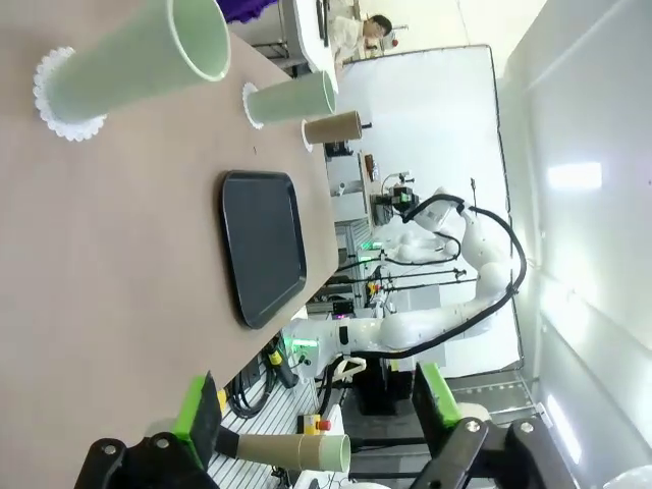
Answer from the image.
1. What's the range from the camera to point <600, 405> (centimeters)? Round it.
233 centimeters.
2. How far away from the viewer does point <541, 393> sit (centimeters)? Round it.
365 centimeters.
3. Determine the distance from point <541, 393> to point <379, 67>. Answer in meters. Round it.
4.09 meters.
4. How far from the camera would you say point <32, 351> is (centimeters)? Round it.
22 centimeters.
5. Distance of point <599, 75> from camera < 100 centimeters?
Nope.
